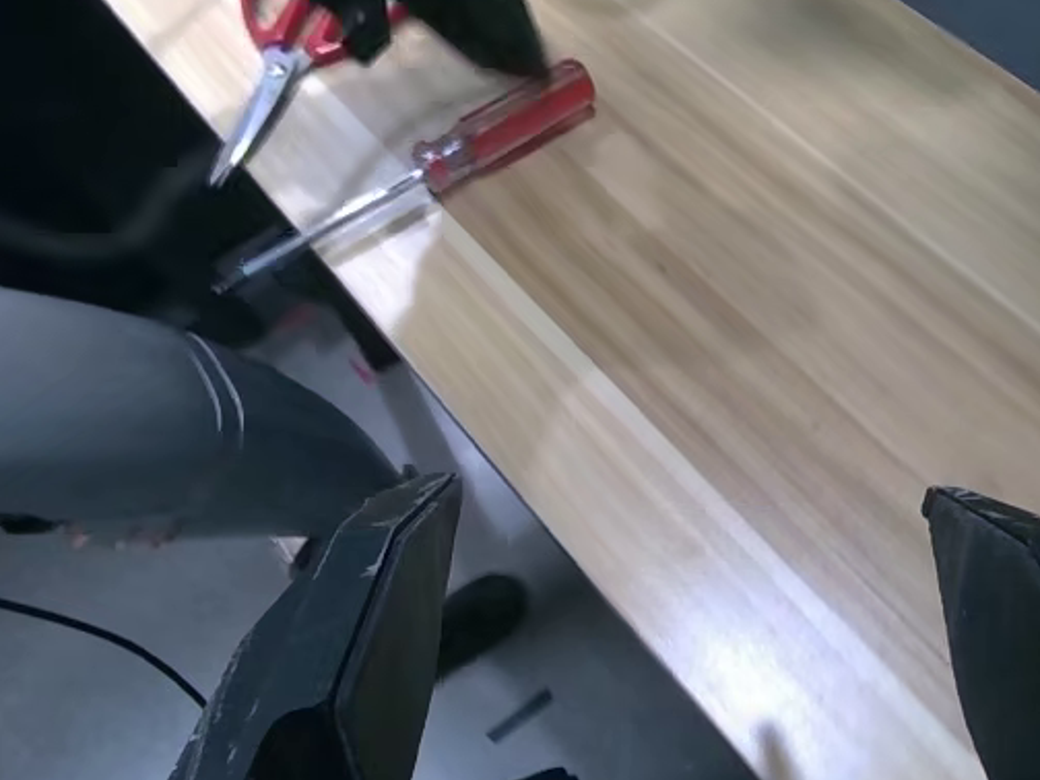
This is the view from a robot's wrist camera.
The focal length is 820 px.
Q: How long is the red screwdriver handle at (541,108) please in millimetres?
A: around 85 mm
